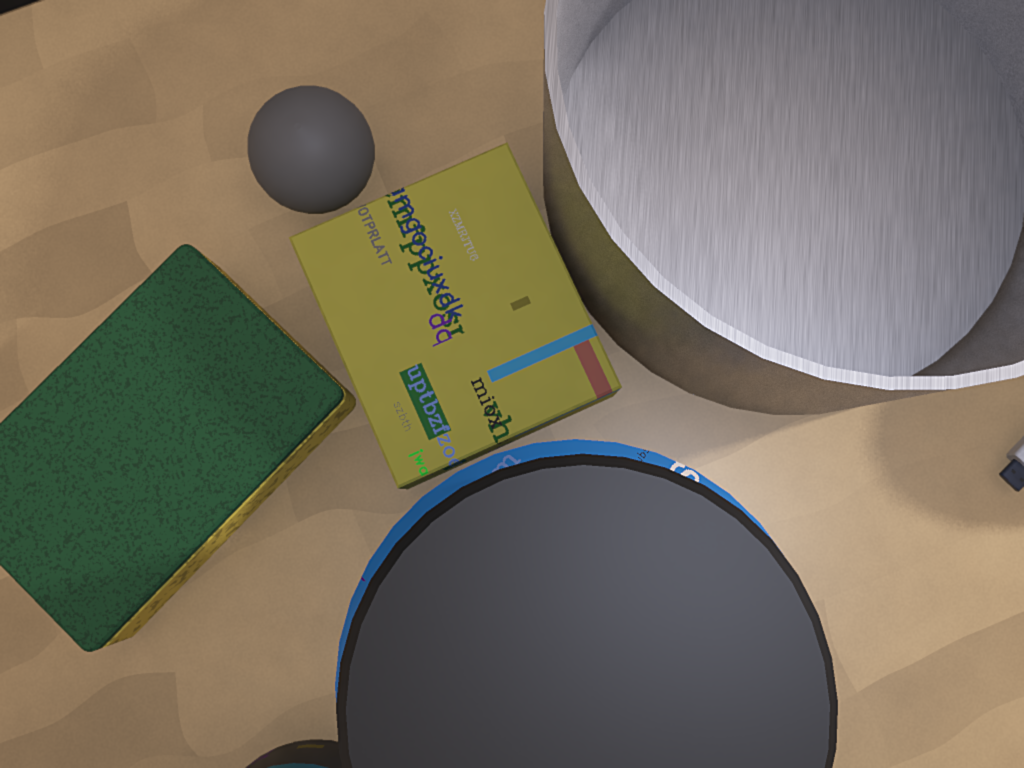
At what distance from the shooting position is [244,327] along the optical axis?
28.3cm

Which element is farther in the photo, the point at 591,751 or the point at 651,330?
the point at 651,330

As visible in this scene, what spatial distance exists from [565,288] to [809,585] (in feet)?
0.408

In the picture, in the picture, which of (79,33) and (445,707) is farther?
(79,33)

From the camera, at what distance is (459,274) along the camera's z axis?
0.935ft

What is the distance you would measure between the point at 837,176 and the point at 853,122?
0.065 feet

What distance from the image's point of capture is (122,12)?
32.6 centimetres

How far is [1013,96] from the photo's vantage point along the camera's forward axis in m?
0.314

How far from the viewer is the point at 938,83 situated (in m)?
0.318

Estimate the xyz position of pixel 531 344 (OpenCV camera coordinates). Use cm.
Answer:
(0.6, -1.2, 28.2)

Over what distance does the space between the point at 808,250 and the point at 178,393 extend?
20.6 centimetres

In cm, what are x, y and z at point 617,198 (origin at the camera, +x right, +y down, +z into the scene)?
(3.5, -6.2, 31.3)

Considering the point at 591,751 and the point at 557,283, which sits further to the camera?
the point at 557,283

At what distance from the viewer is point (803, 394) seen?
24.6 centimetres

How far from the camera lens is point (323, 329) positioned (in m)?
0.312

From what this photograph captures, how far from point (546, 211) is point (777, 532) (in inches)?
5.13

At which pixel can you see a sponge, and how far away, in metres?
(154, 447), 0.278 metres

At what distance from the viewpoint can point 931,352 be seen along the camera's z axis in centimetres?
30.7
